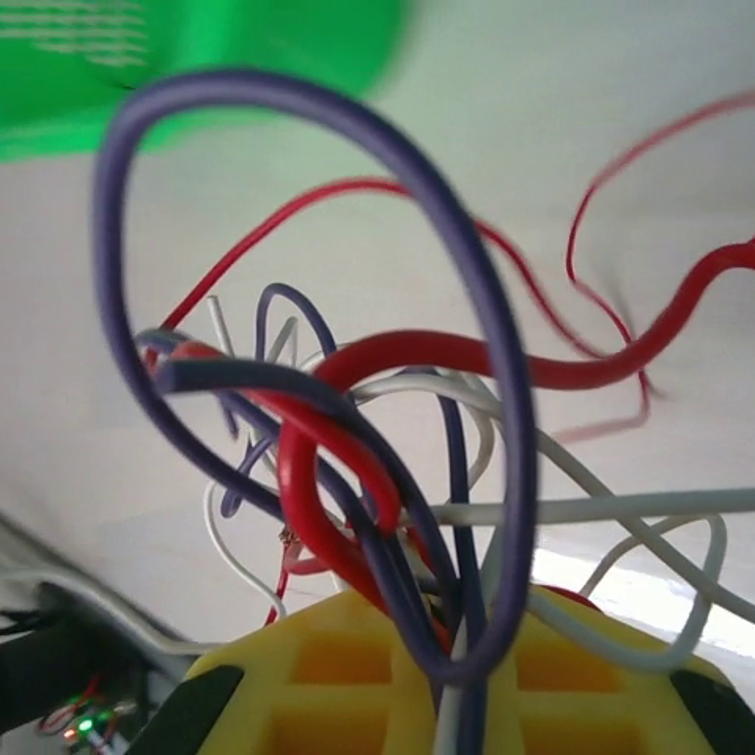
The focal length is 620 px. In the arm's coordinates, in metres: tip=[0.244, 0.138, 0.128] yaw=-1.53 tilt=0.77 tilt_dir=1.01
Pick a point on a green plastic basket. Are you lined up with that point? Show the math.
Green plastic basket: pixel (46, 66)
Where the gripper would land, going straight down: (698, 471)
Offset right in the image: about -0.325 m
Offset up in the image: about 0.184 m
Image right, in the arm's axes = (cos(yaw), sin(yaw)) = (cos(-1.53), sin(-1.53)) = (0.041, -0.999)
Image up, in the arm's axes = (-sin(yaw), cos(yaw)) = (0.999, 0.041)
Move = offset right * image right + offset up * image up = -0.325 * (0.041, -0.999) + 0.184 * (0.999, 0.041) = (0.170, 0.332) m
Goal = tip + move = (0.244, 0.138) + (0.170, 0.332) = (0.414, 0.470) m
Distance to move = sqrt(0.170^2 + 0.332^2) = 0.373 m
Lined up (within 0.02 m)? 0.373 >= 0.02, so no
